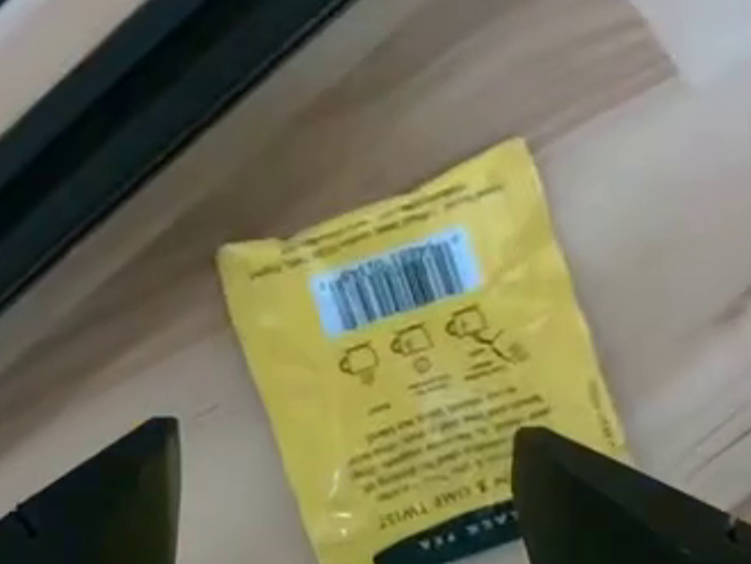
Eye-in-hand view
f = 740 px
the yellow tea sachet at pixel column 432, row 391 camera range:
0.142m
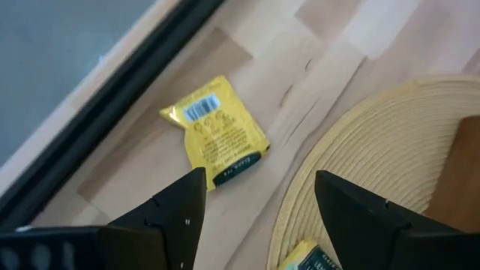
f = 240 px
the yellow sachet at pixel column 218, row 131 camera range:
0.191m
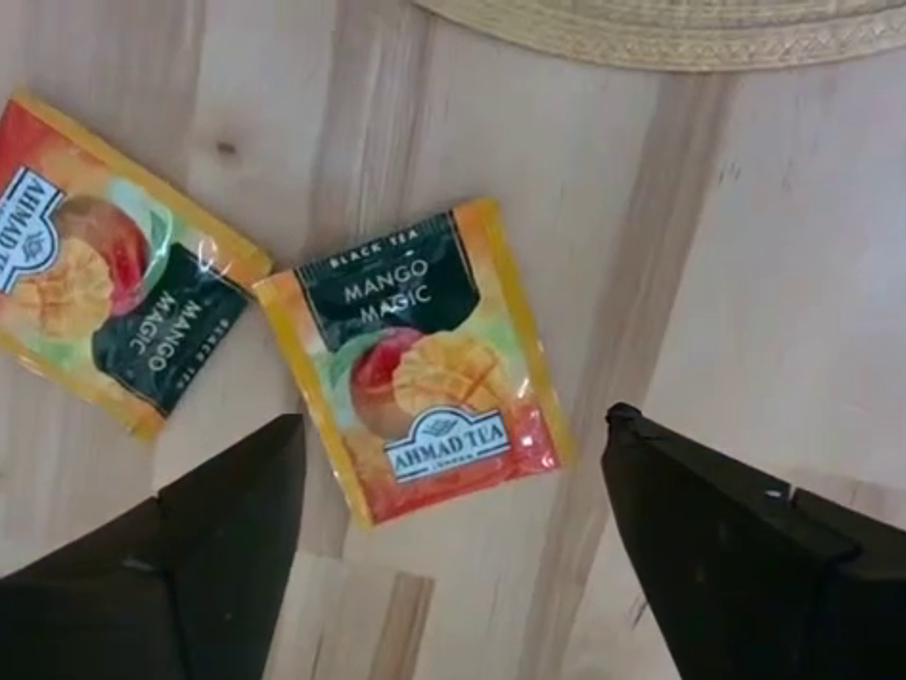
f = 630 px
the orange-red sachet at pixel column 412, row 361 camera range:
0.166m
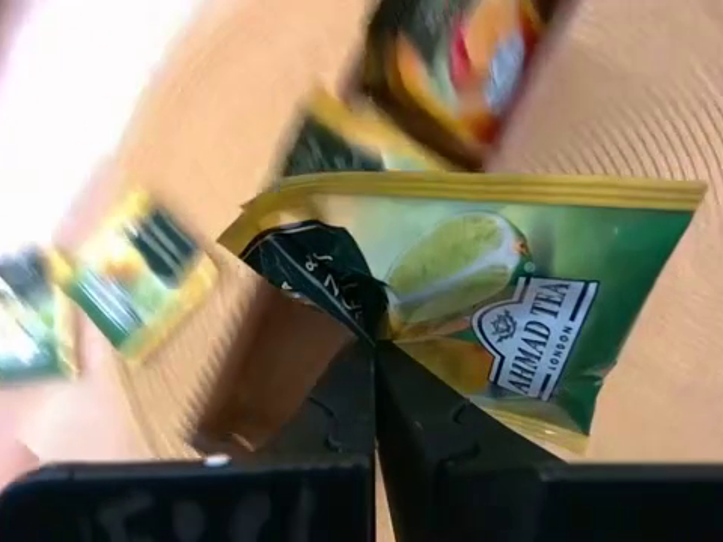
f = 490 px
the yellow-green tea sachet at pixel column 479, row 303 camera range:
0.097m
